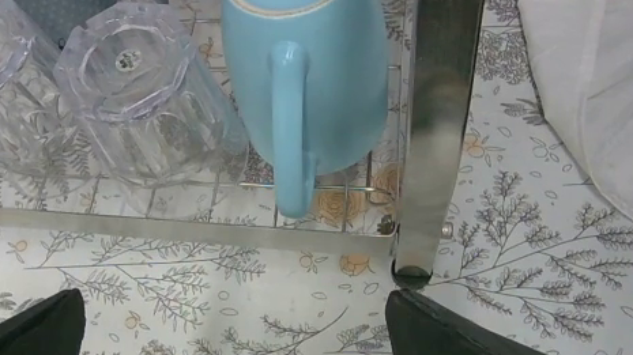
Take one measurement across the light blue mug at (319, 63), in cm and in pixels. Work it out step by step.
Actual size ≈ 7.3 cm
Endpoints: (230, 81), (386, 50)
Size in the image = √((386 - 230)² + (81 - 50)²) = 159 px
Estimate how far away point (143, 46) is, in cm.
24.3
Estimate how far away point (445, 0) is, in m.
0.156
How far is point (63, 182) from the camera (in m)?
0.393
